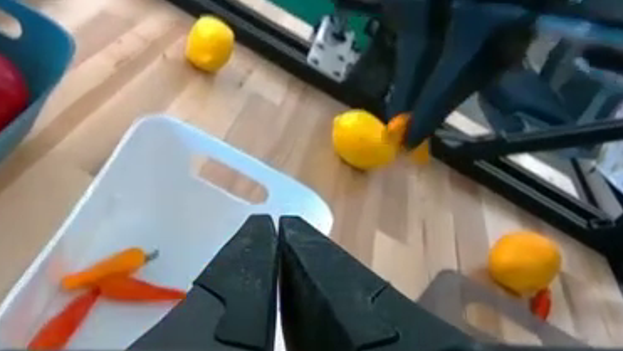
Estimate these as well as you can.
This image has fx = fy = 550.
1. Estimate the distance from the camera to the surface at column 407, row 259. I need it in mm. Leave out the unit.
512
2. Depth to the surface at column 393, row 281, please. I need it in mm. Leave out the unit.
479
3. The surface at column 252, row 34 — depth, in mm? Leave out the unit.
659
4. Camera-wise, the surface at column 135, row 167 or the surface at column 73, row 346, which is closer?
surface at column 73, row 346
